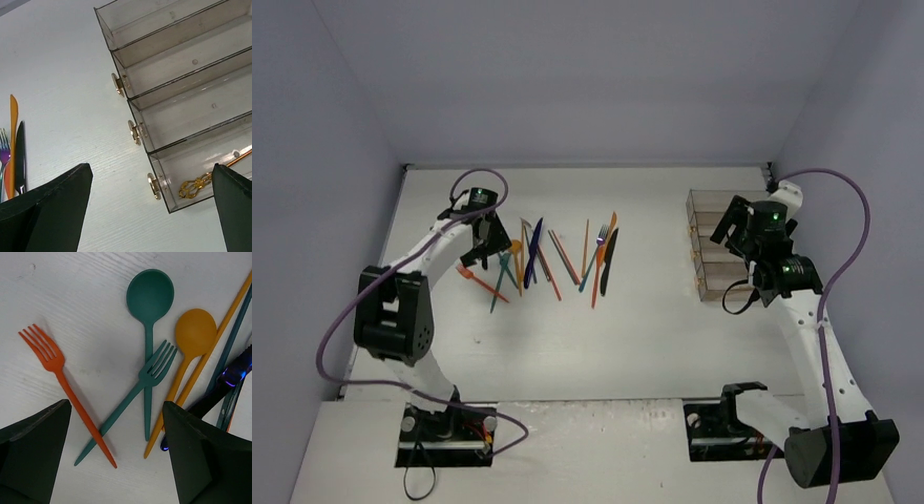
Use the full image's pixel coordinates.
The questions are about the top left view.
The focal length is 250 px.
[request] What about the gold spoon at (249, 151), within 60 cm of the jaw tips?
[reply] Yes
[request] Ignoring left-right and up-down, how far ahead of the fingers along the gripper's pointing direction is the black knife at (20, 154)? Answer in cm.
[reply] ~17.2 cm
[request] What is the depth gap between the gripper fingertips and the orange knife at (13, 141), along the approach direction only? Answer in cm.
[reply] ~19.2 cm
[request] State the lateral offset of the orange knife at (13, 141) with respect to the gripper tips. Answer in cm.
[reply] Left 23.9 cm
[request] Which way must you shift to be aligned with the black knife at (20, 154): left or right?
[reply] Left
